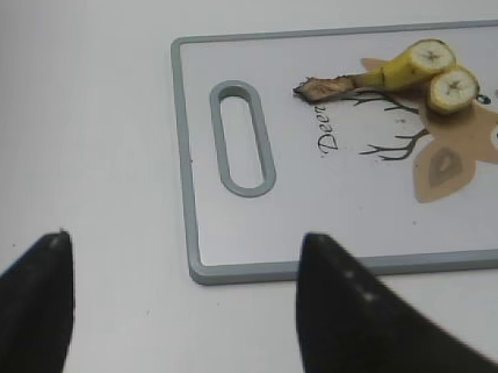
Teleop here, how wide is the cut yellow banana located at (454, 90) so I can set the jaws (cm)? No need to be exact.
Roughly 4 centimeters
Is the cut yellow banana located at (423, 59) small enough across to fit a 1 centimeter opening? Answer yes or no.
No
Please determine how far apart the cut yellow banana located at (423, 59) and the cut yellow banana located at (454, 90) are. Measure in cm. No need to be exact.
Roughly 3 centimeters
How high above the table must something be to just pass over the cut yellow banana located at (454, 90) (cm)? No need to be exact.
Roughly 4 centimeters
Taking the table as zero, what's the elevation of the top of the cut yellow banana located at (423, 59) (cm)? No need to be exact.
Roughly 4 centimeters
